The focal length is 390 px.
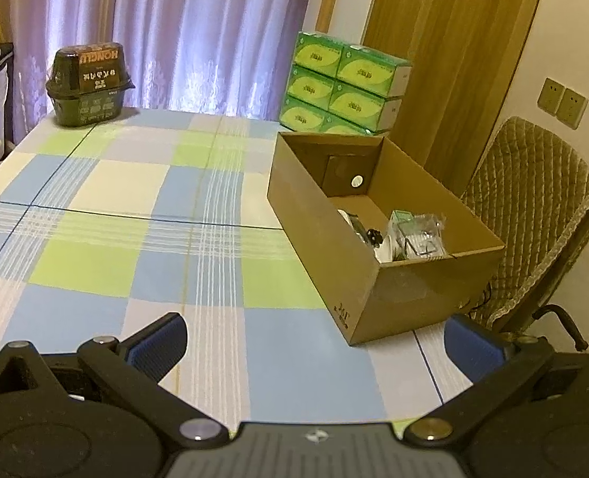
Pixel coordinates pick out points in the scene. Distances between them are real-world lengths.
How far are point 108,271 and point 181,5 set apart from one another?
58.04 inches

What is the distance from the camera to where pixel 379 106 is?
0.80 meters

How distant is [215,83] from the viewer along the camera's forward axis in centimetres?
170.8

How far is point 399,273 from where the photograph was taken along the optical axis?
0.41 metres

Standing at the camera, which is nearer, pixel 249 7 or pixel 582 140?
pixel 582 140

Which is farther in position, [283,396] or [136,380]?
[283,396]

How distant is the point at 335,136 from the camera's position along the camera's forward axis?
66.3 centimetres

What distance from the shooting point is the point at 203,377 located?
397 mm

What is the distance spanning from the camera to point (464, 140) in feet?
3.69

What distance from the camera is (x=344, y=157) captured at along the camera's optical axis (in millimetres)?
697

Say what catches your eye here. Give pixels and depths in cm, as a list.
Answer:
- padded chair (531, 222): 86.0 cm
- dark green container (89, 88): 73.0 cm
- checked tablecloth (114, 222): 56.7 cm
- open cardboard box (368, 291): 41.3 cm

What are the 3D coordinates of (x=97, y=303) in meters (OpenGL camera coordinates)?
(-0.242, -0.081, -0.439)

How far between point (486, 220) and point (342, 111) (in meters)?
0.53

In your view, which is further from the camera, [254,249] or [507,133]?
[507,133]

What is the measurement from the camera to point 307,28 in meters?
1.42

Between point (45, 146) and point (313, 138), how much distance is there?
0.56 meters

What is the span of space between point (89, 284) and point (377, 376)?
37.4cm

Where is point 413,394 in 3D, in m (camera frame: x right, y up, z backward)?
(0.136, -0.183, -0.421)
